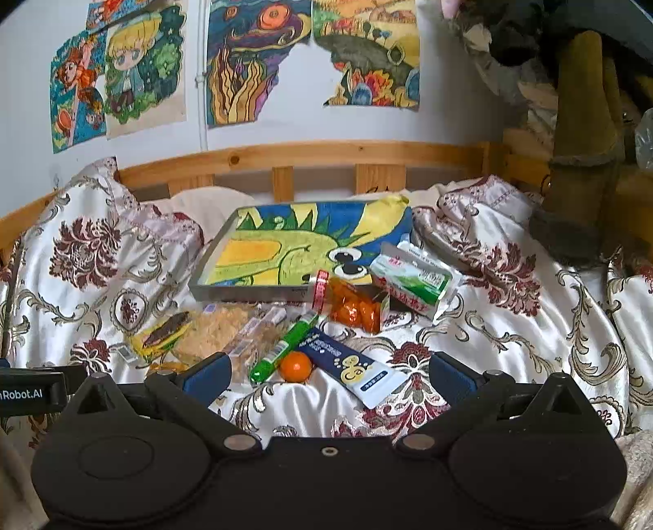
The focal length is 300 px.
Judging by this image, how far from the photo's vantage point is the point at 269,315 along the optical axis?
372mm

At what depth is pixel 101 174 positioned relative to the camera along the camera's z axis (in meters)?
0.523

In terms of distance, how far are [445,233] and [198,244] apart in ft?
1.553

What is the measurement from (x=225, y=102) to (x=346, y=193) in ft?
1.256

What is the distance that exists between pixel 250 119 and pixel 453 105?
516 mm

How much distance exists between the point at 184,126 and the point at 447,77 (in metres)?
0.680

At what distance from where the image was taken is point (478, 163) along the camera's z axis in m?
0.663

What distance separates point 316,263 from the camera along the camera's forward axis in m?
0.507

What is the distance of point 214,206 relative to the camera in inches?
24.79

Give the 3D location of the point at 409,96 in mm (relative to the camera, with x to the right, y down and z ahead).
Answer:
(200, -461, 641)

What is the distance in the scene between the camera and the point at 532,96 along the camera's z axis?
0.390m

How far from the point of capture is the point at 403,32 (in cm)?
55.1

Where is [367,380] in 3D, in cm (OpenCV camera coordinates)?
(3.3, 8.8, 25.8)

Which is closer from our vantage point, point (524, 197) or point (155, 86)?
point (524, 197)

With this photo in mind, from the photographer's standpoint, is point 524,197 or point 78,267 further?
point 524,197

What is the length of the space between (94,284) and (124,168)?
37.9 cm

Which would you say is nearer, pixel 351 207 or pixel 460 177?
pixel 351 207

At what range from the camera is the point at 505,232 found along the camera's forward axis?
16.89 inches

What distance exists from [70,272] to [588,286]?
0.795 metres

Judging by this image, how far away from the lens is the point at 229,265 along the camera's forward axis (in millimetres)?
528

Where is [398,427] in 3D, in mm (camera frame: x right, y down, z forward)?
(61, 130, 245)

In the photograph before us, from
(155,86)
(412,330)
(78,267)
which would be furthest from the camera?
(155,86)

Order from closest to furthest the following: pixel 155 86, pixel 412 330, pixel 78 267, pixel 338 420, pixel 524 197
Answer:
pixel 338 420 → pixel 412 330 → pixel 78 267 → pixel 524 197 → pixel 155 86
